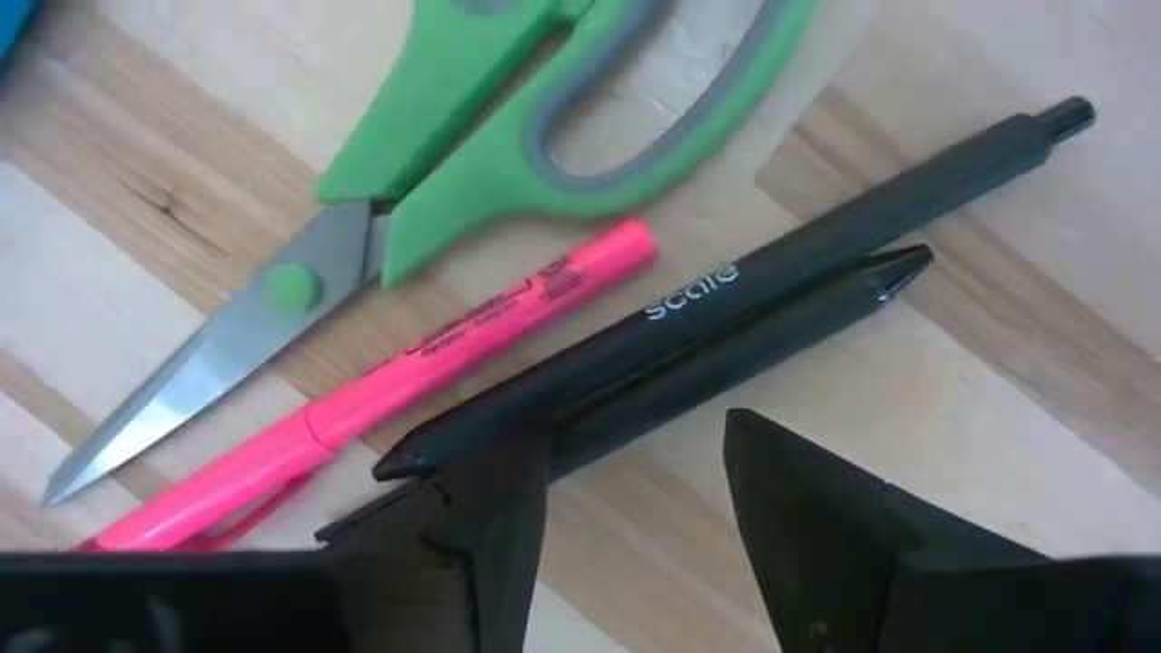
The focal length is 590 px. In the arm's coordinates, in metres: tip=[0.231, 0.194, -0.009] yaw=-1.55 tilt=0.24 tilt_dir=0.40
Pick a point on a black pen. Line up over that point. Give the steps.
Black pen: at (728, 311)
Where the gripper would land: (639, 427)
Gap right in the picture ≈ 0.016 m
Gap up in the picture ≈ 0.023 m
Picture right, in the arm's axes = (cos(yaw), sin(yaw)) = (cos(-1.55), sin(-1.55)) = (0.021, -1.000)
Picture up, in the arm's axes = (-sin(yaw), cos(yaw)) = (1.000, 0.021)
Move = gap right * picture right + gap up * picture up = 0.016 * (0.021, -1.000) + 0.023 * (1.000, 0.021) = (0.023, -0.016) m
New position = tip + move = (0.231, 0.194) + (0.023, -0.016) = (0.254, 0.178) m
Length of the move = sqrt(0.023^2 + (-0.016)^2) = 0.028 m
Already lined up (within 0.02 m)? 0.028 >= 0.02, so no
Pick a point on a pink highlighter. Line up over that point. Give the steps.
Pink highlighter: at (407, 376)
Where the gripper would land: (639, 427)
Gap right in the picture ≈ -0.044 m
Gap up in the picture ≈ 0.009 m
Picture right, in the arm's axes = (cos(yaw), sin(yaw)) = (cos(-1.55), sin(-1.55)) = (0.021, -1.000)
Picture up, in the arm's axes = (-sin(yaw), cos(yaw)) = (1.000, 0.021)
Move = gap right * picture right + gap up * picture up = -0.044 * (0.021, -1.000) + 0.009 * (1.000, 0.021) = (0.008, 0.044) m
New position = tip + move = (0.231, 0.194) + (0.008, 0.044) = (0.239, 0.238) m
Length of the move = sqrt(0.008^2 + 0.044^2) = 0.045 m
Already lined up (within 0.02 m)? 0.045 >= 0.02, so no
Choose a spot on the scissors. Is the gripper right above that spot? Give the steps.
Scissors: at (543, 126)
Where the gripper would land: (639, 427)
Gap right in the picture ≈ -0.018 m
Gap up in the picture ≈ 0.055 m
Picture right, in the arm's axes = (cos(yaw), sin(yaw)) = (cos(-1.55), sin(-1.55)) = (0.021, -1.000)
Picture up, in the arm's axes = (-sin(yaw), cos(yaw)) = (1.000, 0.021)
Move = gap right * picture right + gap up * picture up = -0.018 * (0.021, -1.000) + 0.055 * (1.000, 0.021) = (0.055, 0.019) m
New position = tip + move = (0.231, 0.194) + (0.055, 0.019) = (0.286, 0.213) m
Length of the move = sqrt(0.055^2 + 0.019^2) = 0.058 m
Lined up (within 0.02 m)? 0.058 >= 0.02, so no
